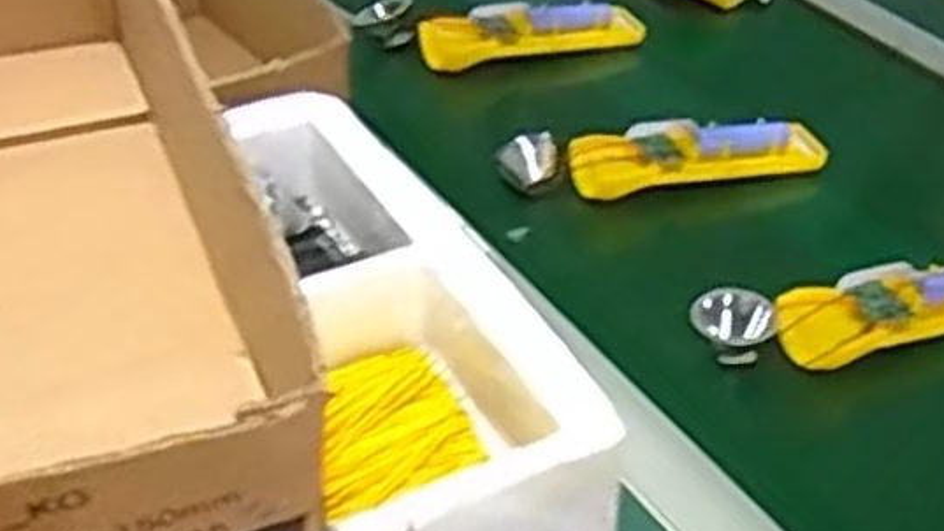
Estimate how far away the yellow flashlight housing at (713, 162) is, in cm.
81.1
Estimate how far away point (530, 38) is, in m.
0.92
